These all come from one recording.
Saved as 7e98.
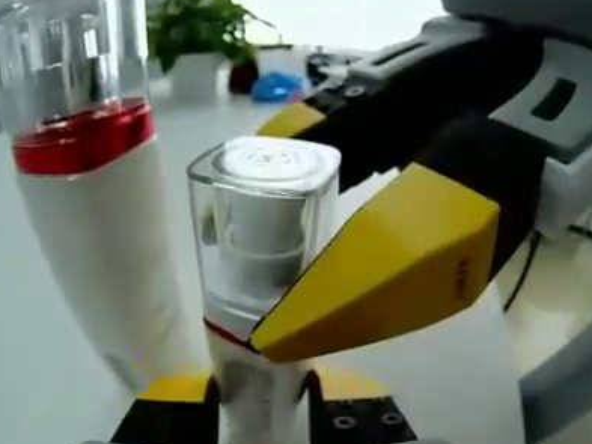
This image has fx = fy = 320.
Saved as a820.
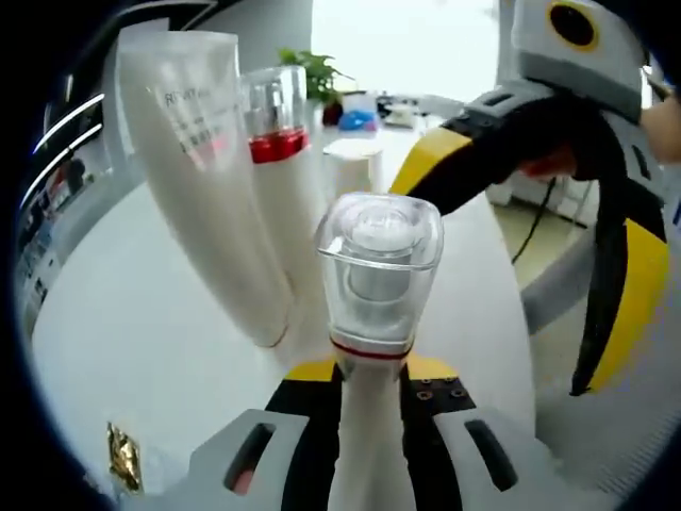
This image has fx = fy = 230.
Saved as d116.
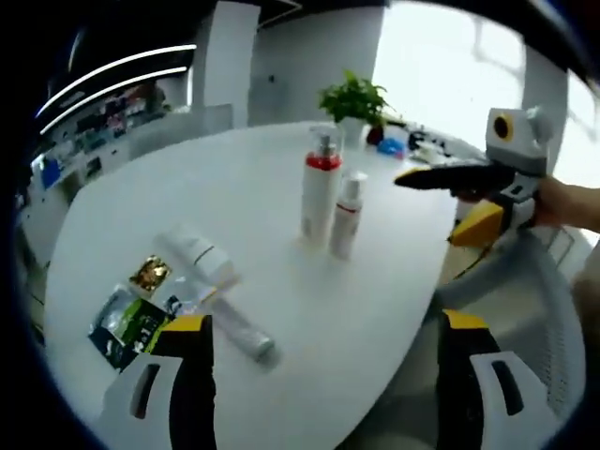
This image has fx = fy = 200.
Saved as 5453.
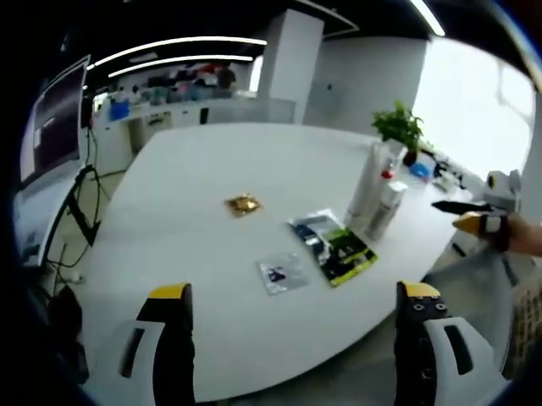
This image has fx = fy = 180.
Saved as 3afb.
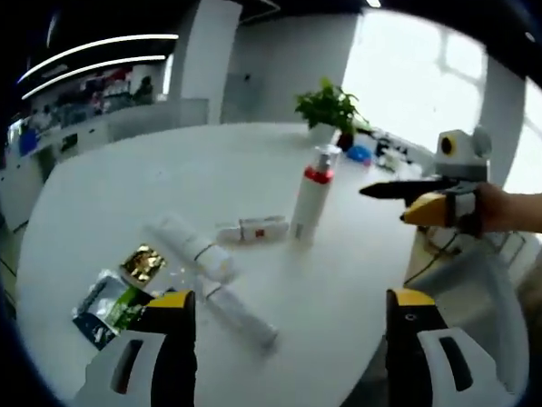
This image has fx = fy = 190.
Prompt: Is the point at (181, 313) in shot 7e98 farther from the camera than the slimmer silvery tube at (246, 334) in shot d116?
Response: No

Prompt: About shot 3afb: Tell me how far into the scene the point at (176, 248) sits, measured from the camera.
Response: 260 mm

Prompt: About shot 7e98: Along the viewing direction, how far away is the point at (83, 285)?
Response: 80 mm

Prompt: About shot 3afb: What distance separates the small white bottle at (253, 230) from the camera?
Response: 302 mm

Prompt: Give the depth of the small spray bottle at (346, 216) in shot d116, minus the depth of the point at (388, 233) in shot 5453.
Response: -130 mm

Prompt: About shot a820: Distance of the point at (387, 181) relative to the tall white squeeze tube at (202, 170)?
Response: 339 mm

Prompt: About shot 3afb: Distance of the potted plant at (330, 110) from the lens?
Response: 845 mm

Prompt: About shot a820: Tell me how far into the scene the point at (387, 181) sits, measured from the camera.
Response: 362 mm

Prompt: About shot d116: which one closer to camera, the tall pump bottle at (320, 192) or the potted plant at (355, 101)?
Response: The tall pump bottle

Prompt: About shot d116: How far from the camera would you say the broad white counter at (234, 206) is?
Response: 358 mm

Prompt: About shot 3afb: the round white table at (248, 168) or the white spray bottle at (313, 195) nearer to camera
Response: The white spray bottle

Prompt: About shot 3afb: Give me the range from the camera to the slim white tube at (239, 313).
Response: 174 mm

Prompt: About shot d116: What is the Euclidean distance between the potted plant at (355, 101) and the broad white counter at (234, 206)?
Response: 771 mm

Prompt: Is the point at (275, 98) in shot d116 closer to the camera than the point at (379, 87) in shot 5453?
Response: No

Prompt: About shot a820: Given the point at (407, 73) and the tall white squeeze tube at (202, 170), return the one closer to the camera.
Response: The tall white squeeze tube at (202, 170)

